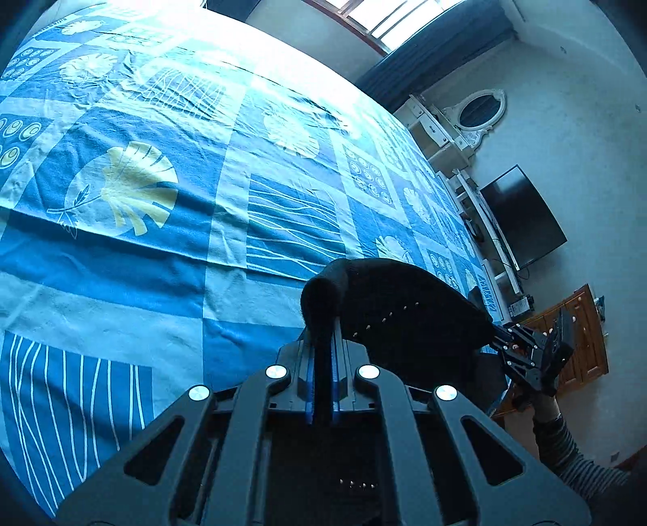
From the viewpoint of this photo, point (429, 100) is 8.5 ft away.
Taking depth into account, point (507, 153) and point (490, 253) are 3.9 ft apart.
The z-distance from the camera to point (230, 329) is 0.6 ft.
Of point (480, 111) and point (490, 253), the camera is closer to point (490, 253).
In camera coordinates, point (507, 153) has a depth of 6.2 ft.
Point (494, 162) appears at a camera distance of 6.6 ft.
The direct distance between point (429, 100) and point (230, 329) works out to 11.7 ft.
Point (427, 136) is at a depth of 7.6 ft.
